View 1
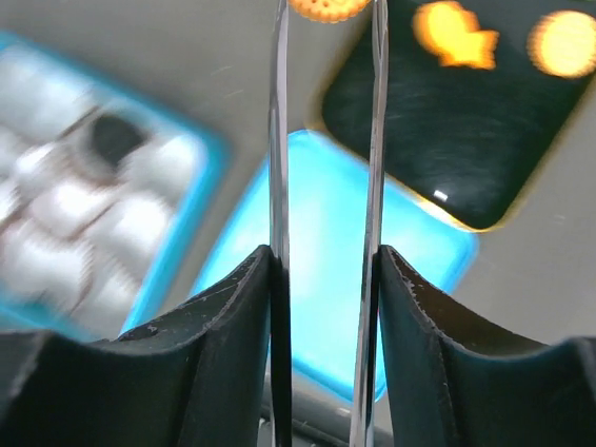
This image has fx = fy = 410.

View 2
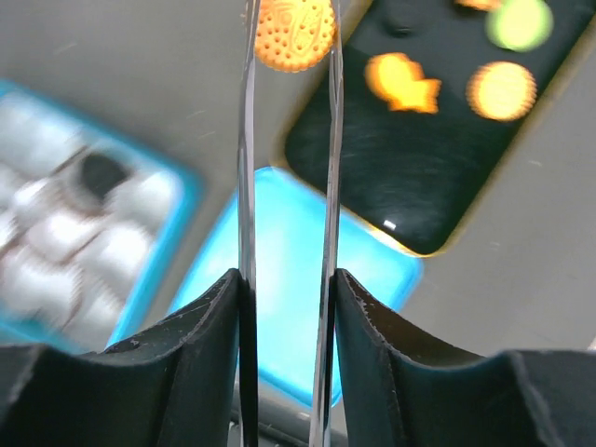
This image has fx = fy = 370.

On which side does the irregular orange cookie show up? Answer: right
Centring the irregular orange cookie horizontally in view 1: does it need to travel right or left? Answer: left
